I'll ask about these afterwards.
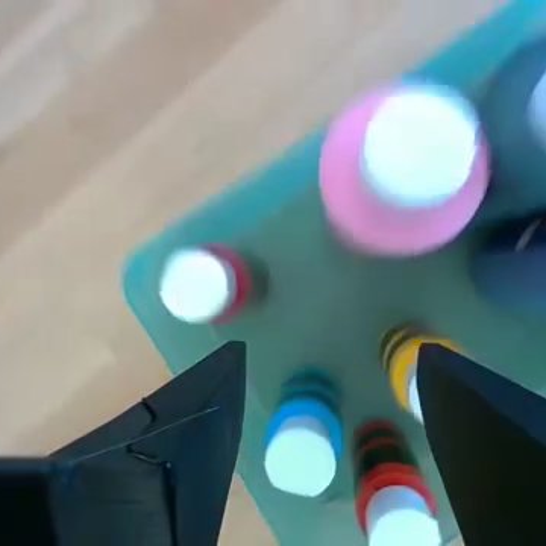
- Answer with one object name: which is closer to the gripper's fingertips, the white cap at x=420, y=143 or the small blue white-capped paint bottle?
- The white cap.
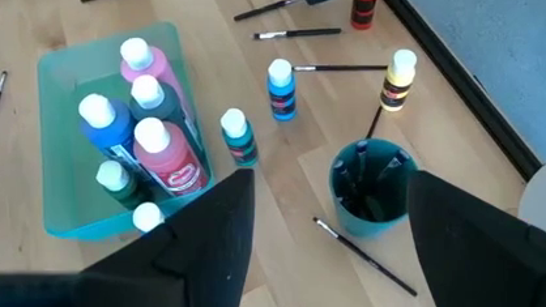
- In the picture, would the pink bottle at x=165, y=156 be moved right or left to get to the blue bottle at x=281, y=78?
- Right.
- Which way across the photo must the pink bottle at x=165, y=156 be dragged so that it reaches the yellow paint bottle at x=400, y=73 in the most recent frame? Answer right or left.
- Right.
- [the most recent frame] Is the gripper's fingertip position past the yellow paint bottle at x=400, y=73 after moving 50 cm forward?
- Yes.
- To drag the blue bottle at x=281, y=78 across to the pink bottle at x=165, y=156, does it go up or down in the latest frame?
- Down.
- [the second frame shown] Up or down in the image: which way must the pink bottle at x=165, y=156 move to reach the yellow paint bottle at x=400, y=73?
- Up.
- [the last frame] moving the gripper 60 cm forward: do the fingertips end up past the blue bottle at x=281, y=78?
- Yes.
